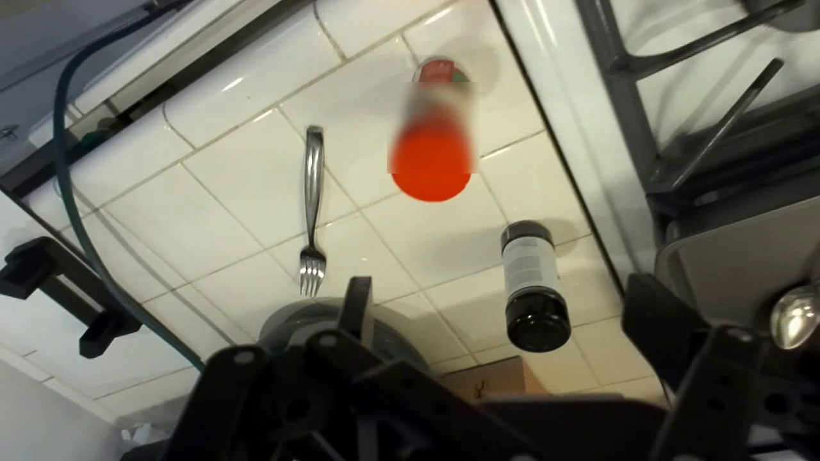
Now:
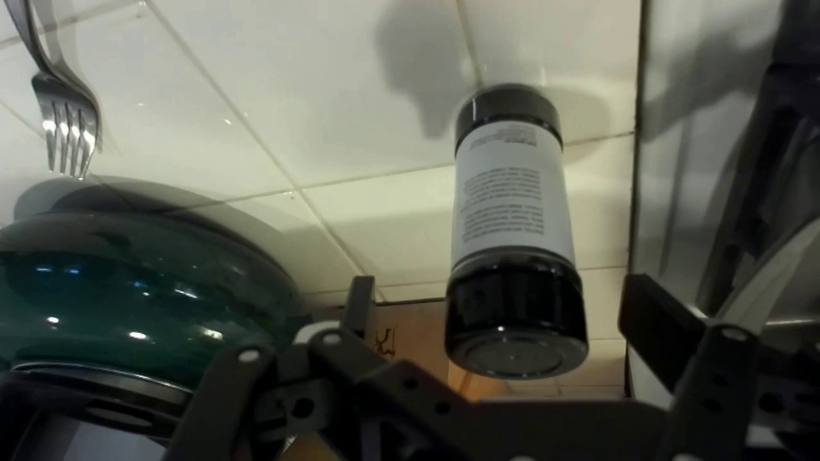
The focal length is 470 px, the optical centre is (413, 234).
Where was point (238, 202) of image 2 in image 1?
[388, 302]
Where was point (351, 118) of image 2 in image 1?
[448, 247]
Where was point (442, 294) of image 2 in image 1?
[515, 354]
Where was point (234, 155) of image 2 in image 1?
[389, 275]
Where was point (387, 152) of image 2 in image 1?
[468, 262]
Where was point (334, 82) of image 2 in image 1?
[440, 232]
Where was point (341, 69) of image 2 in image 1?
[442, 226]
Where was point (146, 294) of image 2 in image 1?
hidden
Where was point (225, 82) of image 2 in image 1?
[388, 239]
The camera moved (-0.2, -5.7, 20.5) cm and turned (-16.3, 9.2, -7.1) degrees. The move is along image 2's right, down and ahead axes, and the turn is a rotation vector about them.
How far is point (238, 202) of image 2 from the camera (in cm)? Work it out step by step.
Match in image 1: (388, 302)
Lens distortion: small
Without the rotation = (388, 302) rotated by (16.3, -9.2, 7.1) degrees = (311, 159)
Shift in x = 311 - 238 = 73 px
Pixels from centre = 311 - 413 = -102 px
Depth = (focal length × move right - pixels from centre × move ahead) / shift = (470 × (-0.2) - (-102) × 20.5) / 73 = (-94 - (-2091)) / 73 = 1997 / 73 = 27.4 cm
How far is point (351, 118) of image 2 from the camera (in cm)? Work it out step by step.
Match in image 1: (448, 247)
Lens distortion: small
Without the rotation = (448, 247) rotated by (16.3, -9.2, 7.1) degrees = (379, 110)
Shift in x = 379 - 351 = 28 px
Pixels from centre = 379 - 413 = -34 px
Depth = (focal length × move right - pixels from centre × move ahead) / shift = (470 × (-0.2) - (-34) × 20.5) / 28 = (-94 - (-697)) / 28 = 603 / 28 = 21.5 cm
